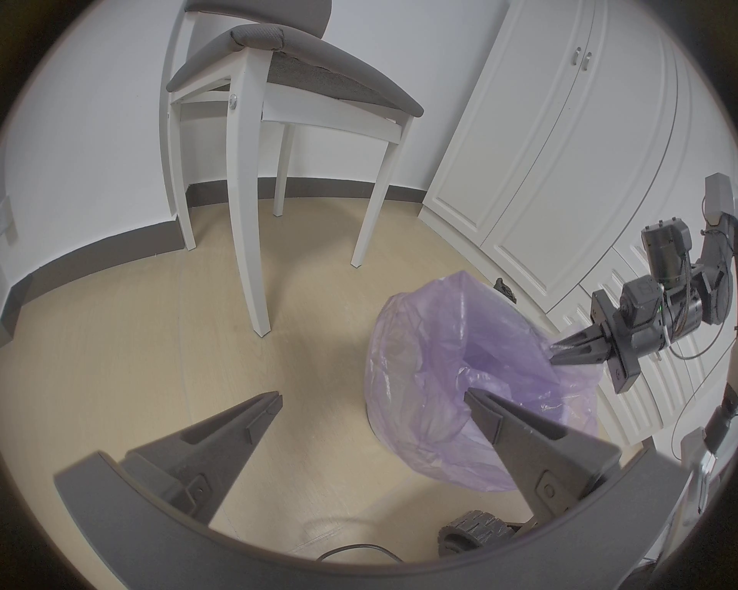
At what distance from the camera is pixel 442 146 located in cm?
99.0

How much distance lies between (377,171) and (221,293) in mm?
925

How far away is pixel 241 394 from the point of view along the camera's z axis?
0.278 meters

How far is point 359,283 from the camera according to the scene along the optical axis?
550 mm

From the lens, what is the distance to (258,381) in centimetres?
30.4

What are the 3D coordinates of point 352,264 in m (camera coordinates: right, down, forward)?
(-0.047, -0.094, 0.591)

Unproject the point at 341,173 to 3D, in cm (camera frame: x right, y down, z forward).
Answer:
(-12.5, -57.9, 84.4)

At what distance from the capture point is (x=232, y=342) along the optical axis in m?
0.330

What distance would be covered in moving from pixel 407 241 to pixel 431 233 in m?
0.234

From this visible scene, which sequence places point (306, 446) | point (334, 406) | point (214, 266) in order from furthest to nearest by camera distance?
point (214, 266) → point (334, 406) → point (306, 446)

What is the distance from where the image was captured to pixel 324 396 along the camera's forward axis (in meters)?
0.323

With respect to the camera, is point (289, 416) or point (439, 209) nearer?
point (289, 416)

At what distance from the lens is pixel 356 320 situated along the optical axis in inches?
18.05

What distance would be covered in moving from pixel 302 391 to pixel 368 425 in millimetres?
130

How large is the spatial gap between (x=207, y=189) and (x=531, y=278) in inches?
50.83

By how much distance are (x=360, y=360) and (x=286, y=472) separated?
24.1 cm

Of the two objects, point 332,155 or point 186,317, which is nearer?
point 186,317

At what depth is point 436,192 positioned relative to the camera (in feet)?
2.946

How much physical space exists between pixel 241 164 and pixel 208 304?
1.121ft

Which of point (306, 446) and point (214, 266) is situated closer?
point (306, 446)

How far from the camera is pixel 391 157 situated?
1.226 feet

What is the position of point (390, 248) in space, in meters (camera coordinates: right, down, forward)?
(0.085, -0.178, 0.731)

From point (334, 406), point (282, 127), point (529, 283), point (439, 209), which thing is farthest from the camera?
point (439, 209)
